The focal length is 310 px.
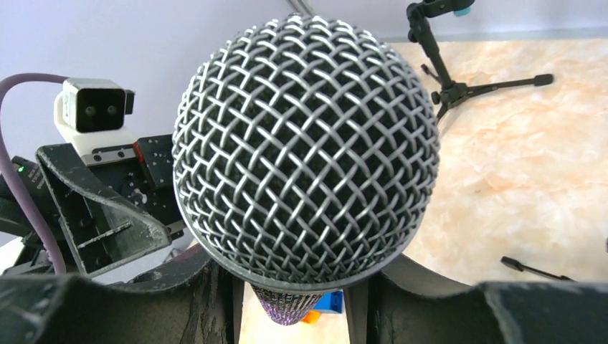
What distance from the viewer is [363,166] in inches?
2.41

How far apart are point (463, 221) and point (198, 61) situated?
2.127ft

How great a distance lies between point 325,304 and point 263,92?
1.409 ft

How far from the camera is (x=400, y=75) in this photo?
2.52 inches

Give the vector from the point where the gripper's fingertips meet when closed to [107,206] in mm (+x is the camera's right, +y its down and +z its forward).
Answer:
(-133, 2, 64)

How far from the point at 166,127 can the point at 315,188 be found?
2.477 ft

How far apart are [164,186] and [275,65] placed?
25.9cm

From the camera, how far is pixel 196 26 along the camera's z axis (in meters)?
0.701

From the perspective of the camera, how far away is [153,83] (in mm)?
687

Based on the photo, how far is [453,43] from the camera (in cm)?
57.6

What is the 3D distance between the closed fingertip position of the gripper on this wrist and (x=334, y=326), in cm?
36.5

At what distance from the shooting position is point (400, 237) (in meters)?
0.072

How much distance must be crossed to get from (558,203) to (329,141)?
0.412 meters

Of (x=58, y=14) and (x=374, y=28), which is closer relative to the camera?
(x=58, y=14)

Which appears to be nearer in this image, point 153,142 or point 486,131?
point 153,142

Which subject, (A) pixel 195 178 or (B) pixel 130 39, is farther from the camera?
(B) pixel 130 39

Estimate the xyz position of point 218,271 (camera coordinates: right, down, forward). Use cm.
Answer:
(-2.4, 2.7, 8.5)

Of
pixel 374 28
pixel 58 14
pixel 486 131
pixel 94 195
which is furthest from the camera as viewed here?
pixel 374 28

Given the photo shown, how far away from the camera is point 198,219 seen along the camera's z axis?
7.1cm

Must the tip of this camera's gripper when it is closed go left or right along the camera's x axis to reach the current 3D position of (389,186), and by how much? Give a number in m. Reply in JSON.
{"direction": "right", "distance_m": 0.022}

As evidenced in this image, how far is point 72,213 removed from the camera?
220 mm

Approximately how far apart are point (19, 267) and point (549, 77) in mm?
679

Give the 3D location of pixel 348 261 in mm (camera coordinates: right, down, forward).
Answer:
(10, 20, 69)

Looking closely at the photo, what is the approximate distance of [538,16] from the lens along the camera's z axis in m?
0.476

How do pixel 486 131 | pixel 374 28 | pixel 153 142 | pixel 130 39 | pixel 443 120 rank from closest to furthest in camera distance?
pixel 153 142
pixel 486 131
pixel 443 120
pixel 130 39
pixel 374 28

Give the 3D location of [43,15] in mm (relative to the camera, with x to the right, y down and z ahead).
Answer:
(-469, -286, 552)

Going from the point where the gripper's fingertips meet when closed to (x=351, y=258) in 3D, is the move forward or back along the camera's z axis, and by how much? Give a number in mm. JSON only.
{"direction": "back", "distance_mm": 80}
